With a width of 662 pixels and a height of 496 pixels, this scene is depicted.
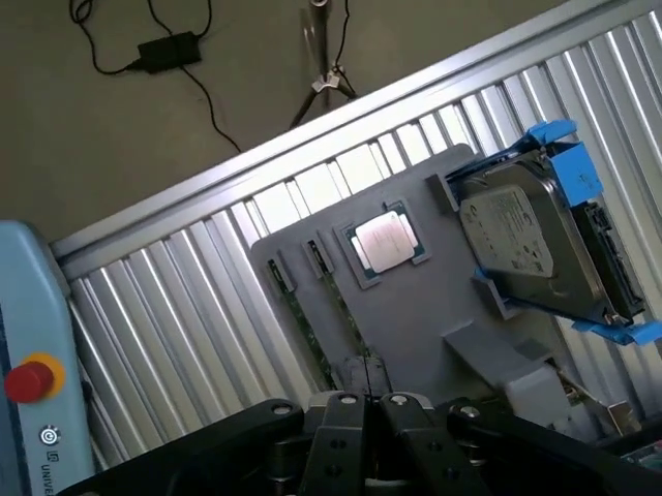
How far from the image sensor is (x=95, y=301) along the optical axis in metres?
0.358

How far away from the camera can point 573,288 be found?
0.223 metres

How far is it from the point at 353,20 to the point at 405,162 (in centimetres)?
99.2

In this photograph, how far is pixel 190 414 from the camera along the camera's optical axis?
361mm

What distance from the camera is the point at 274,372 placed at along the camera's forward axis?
36.0cm

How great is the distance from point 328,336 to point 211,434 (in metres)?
0.265

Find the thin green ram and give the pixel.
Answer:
(339, 303)

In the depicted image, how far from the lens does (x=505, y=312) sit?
1.030 ft

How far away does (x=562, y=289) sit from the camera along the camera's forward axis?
0.235 meters

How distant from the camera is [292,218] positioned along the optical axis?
0.356 metres

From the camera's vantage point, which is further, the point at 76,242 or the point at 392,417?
the point at 76,242

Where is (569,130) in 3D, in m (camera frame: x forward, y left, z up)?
(0.188, -0.112, 0.057)

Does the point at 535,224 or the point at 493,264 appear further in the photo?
the point at 493,264

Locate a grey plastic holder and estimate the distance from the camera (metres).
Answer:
(414, 309), 0.351 metres

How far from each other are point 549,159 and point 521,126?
18.2 centimetres

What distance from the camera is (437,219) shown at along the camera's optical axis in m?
0.347

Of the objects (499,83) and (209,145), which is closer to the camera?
(499,83)

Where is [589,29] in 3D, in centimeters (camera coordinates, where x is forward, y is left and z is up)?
(34.9, -22.5, 19.4)

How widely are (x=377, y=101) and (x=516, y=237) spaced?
0.172 meters
